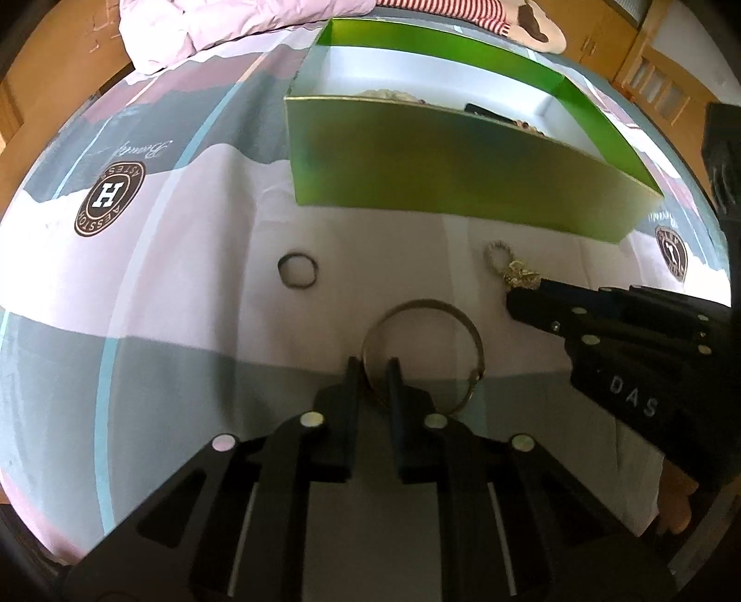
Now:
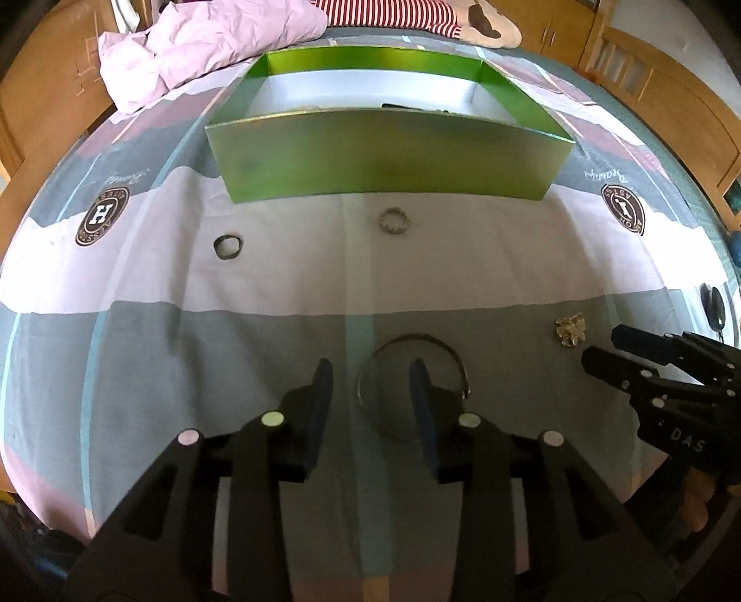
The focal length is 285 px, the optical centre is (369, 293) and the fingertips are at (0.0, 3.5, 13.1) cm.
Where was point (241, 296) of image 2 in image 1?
[323, 349]
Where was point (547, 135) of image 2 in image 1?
[638, 183]
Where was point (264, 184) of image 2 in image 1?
[340, 185]
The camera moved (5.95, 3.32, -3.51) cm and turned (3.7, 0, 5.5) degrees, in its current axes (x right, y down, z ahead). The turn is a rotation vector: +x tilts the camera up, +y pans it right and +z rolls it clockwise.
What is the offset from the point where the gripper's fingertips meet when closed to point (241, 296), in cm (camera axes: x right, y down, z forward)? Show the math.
In image 1: (323, 349)
Lens distortion: too large to triangulate
Estimated depth ~ 16.1 cm
Right of the camera ~ -7.8 cm
Down from the camera ~ 0.2 cm
From the fingertips = (right, down, depth) - fingertips = (-7.8, 0.2, 16.1) - (0.0, 3.5, 13.1) = (-7.8, -3.3, 3.0) cm
Between the fingers? no
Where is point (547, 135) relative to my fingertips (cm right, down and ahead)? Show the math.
In image 1: (638, 183)
Lens distortion: too large to triangulate
Estimated depth ~ 15.8 cm
Right of the camera ~ 13.3 cm
Down from the camera ~ -11.8 cm
From the fingertips = (right, down, depth) - fingertips = (13.3, -11.8, 15.8) - (0.0, 3.5, 13.1) = (13.3, -15.3, 2.7) cm
Between the fingers? no
